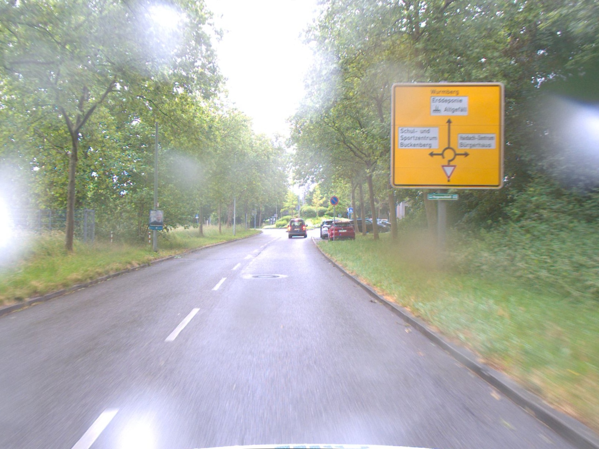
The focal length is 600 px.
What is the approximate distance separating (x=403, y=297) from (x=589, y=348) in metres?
4.67

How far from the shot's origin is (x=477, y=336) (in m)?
7.25

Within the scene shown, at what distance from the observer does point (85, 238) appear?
88.7ft

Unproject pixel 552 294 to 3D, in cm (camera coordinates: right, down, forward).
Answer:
(443, 116, 1067)

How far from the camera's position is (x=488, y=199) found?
24.5 m

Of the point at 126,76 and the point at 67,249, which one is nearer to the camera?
the point at 126,76

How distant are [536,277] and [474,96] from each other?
5.28 metres

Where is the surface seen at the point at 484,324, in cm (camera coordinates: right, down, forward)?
(225, 116, 741)

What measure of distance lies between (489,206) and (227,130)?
1297 inches

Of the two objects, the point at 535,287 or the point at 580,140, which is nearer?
the point at 535,287

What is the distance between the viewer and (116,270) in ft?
60.6

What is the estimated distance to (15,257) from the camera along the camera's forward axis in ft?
60.2

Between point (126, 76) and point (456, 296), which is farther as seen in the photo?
point (126, 76)

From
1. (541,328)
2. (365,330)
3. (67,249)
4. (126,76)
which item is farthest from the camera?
(67,249)

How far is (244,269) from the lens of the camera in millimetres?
19220

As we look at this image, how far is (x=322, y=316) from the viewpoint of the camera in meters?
9.98

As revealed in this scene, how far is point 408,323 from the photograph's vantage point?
9055 mm

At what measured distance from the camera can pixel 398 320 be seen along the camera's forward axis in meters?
9.38

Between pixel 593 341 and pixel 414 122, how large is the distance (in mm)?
9362

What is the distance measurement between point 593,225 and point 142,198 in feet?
69.6

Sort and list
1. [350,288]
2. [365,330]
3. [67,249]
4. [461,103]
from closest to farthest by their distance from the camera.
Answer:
[365,330]
[350,288]
[461,103]
[67,249]

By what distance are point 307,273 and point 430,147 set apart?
16.7 feet

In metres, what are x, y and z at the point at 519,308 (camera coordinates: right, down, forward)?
(3.14, 1.14, 8.66)
